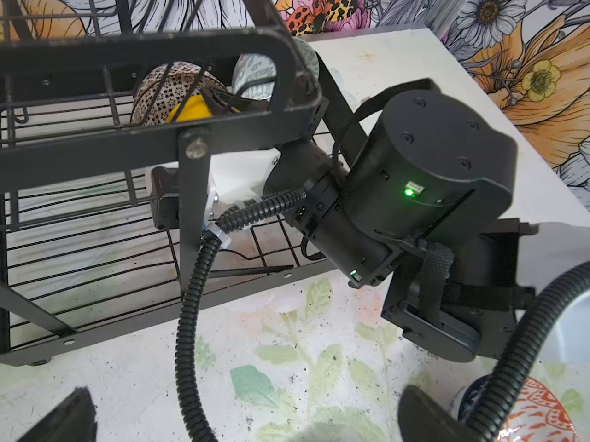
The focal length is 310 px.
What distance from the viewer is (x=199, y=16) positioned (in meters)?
0.48

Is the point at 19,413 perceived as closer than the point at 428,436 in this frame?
No

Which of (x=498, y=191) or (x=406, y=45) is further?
(x=406, y=45)

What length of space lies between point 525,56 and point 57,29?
0.80 metres

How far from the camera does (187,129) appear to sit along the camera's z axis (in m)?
0.10

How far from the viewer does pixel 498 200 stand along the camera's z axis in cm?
15.5

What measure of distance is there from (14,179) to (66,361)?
243 millimetres

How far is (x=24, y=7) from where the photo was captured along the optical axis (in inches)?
13.58

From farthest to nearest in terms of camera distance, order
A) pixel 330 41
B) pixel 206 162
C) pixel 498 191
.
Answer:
pixel 330 41 → pixel 498 191 → pixel 206 162

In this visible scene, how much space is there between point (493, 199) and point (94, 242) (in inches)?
13.28

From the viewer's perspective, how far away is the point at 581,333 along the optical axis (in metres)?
0.18

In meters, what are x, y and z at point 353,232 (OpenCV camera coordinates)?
(0.036, 0.007, 0.215)

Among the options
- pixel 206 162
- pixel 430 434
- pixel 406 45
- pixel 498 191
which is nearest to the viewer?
pixel 430 434

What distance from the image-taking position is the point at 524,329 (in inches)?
5.61

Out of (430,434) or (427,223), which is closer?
(430,434)

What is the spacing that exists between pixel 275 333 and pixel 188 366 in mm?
191

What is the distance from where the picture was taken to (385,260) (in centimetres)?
21.0

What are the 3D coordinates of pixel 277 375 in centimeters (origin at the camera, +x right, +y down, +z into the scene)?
(-2.0, 14.7, 30.9)

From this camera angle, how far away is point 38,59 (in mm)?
72

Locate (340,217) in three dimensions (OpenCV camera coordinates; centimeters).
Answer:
(2.8, -0.2, 21.7)

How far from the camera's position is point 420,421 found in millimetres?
92

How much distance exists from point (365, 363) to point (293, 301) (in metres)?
0.10

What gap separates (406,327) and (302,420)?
15.5 cm
